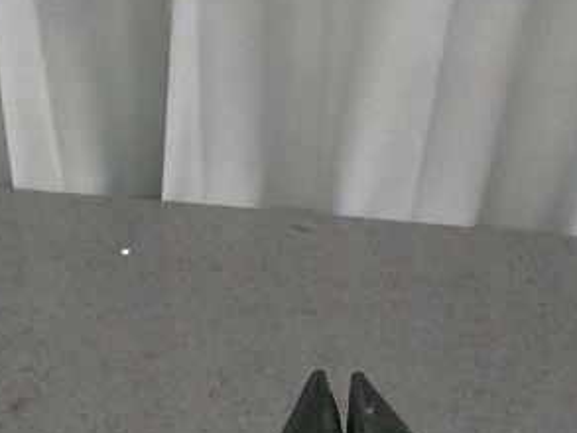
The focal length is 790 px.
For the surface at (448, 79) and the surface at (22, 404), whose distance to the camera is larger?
the surface at (448, 79)
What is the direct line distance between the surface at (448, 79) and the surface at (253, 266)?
roughly 0.206 m
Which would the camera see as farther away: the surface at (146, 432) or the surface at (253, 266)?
the surface at (253, 266)
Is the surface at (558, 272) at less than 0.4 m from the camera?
no
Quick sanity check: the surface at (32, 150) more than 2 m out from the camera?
no
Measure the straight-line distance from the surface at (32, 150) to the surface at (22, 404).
roughly 0.266 m
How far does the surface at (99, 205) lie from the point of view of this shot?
roughly 0.686 m
